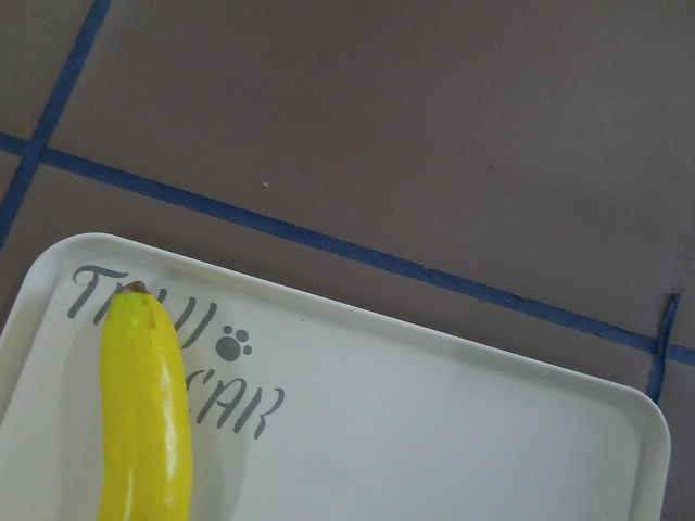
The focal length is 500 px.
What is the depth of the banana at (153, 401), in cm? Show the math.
Physical size ≈ 3.9 cm
Endpoints: (103, 401), (187, 402)
Size in the image = √((187 − 103)² + (402 − 401)²) = 84 px
Distance from the camera = focal length × physical size / size in the image = 500 × 3.9 / 84 = 23.2 cm
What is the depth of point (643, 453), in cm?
30.9
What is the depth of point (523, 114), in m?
0.336
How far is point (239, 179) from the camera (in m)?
0.301
